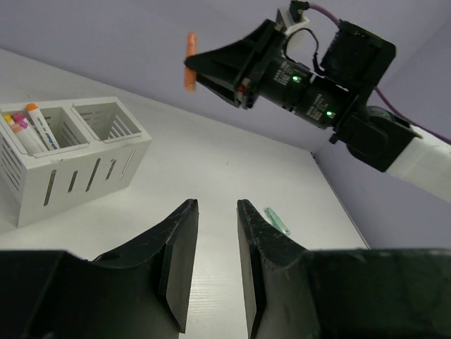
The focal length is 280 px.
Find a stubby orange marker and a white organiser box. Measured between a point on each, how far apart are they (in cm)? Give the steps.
Stubby orange marker: pixel (192, 42), depth ≈ 36.7 cm
White organiser box: pixel (103, 143), depth ≈ 38.9 cm
Gap in the image plane ≈ 18.4 cm
Depth gap = 38.9 − 36.7 = 2.2 cm
Total distance = √(gap in the image plane² + depth gap²) = √(18.4² + 2.2²) = 18.5 cm
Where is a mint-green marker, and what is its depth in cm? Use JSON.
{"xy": [273, 217], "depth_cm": 67.4}
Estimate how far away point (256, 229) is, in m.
0.097
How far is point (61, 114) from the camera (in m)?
0.394
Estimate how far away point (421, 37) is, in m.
0.852
